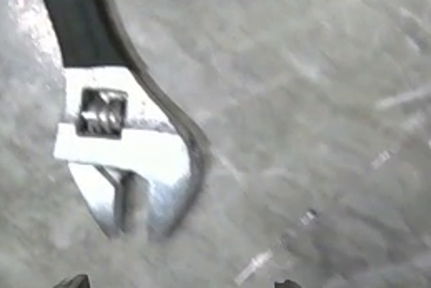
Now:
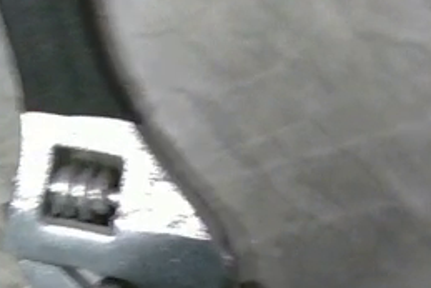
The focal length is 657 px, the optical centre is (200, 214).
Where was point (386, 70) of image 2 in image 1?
out of view
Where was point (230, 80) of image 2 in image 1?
[184, 7]
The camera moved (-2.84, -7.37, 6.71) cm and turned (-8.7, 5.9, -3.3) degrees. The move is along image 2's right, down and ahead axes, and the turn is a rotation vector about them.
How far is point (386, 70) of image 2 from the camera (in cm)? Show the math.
Match in image 1: out of view, so can't triangulate
Depth ~ 13.1 cm
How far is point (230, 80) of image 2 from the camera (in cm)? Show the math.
Match in image 1: (184, 7)
Lens distortion: small
Corrected for the turn = (184, 7) rotated by (8.7, -5.9, 3.3) degrees = (128, -114)
Disparity in y = -114 - 80 = -194 px
Pixels from centre = -114 - 214 = -328 px
Depth = (focal length * move down - pixels from centre * move ahead) / disparity = (657 * (-7.37) - (-328) * 6.71) / (-194) = (-4842.09 - (-2200.88)) / (-194) = -2641.21 / (-194) = 13.6 cm
